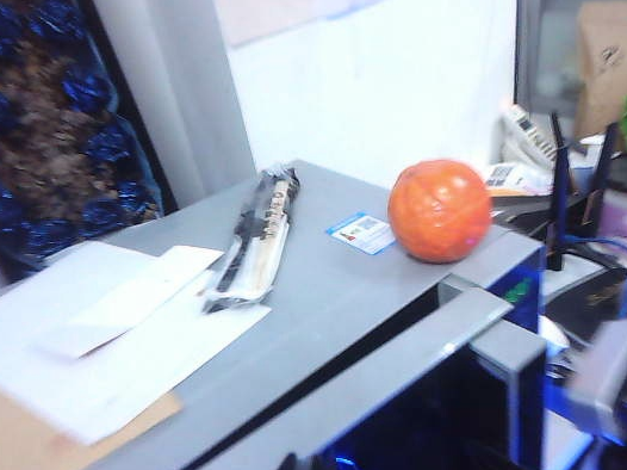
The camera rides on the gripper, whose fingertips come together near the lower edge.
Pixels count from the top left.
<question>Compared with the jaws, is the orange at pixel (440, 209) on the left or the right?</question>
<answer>right</answer>
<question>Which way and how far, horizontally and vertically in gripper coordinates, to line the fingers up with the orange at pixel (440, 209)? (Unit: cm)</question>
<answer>right 6.4 / down 7.6</answer>
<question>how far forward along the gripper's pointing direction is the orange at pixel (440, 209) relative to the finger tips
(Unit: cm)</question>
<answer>27.0</answer>
